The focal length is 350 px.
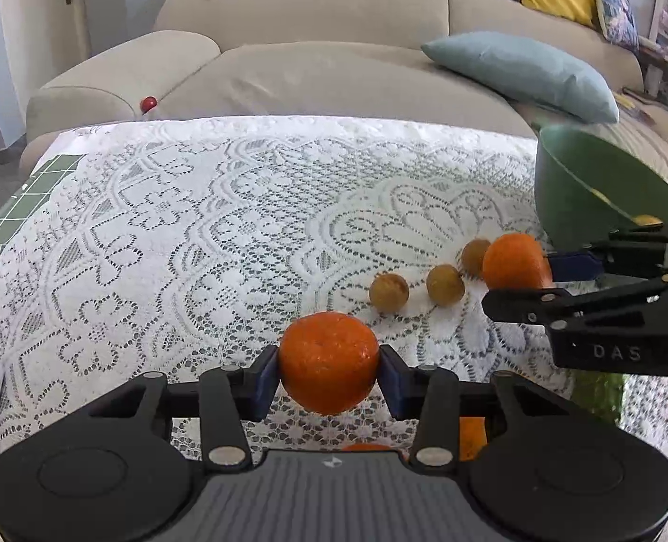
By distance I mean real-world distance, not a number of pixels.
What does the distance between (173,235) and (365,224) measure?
0.158 m

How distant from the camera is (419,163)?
36.8 cm

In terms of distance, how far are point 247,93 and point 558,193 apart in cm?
49.4

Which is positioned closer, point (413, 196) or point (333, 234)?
point (333, 234)

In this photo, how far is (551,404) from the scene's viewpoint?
0.245ft

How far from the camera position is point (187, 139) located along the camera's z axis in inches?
15.88

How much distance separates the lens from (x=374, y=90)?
21.46 inches

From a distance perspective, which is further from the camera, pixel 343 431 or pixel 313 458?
pixel 343 431

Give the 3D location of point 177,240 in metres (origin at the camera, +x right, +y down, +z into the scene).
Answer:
(-0.125, -0.024, 0.263)

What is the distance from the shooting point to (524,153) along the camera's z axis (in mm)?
421

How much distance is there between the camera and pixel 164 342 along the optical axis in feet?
0.654

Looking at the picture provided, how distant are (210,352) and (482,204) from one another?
274 mm

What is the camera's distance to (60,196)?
31.4 cm

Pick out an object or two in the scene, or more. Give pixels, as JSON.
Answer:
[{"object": "lace tablecloth", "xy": [178, 237]}]

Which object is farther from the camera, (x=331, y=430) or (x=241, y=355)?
(x=241, y=355)

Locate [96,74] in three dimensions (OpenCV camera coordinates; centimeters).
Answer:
(-49.2, -40.6, 52.4)

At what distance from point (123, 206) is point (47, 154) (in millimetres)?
301

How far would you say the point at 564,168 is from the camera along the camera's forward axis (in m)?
0.219
